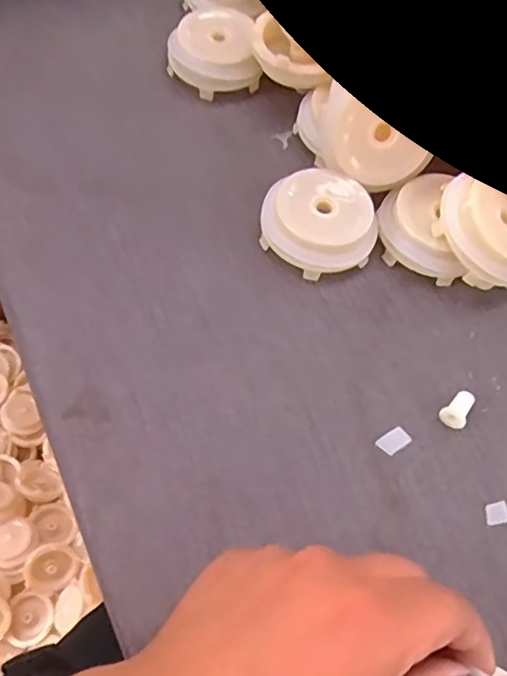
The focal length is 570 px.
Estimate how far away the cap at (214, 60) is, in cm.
32.8
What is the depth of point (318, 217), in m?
0.273
